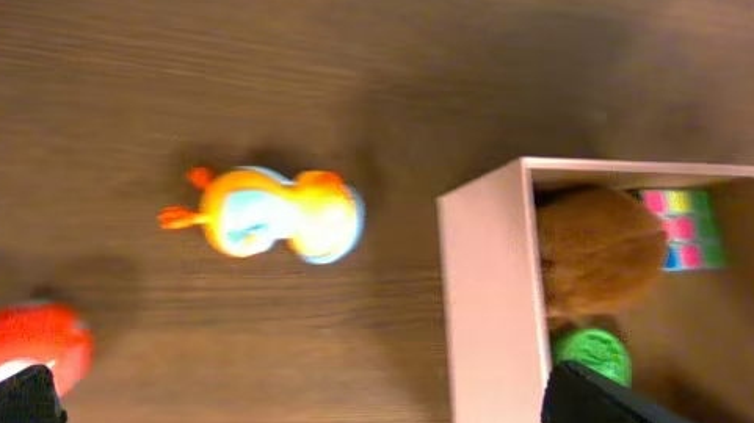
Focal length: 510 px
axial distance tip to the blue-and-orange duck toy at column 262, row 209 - 20.1 cm
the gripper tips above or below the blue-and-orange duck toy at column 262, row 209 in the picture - Below
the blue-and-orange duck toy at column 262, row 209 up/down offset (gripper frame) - Down by 6.0 cm
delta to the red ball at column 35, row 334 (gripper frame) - Left by 14.1 cm; down by 10.2 cm; forward by 13.7 cm
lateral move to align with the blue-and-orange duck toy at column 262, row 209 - Left by 2.6 cm
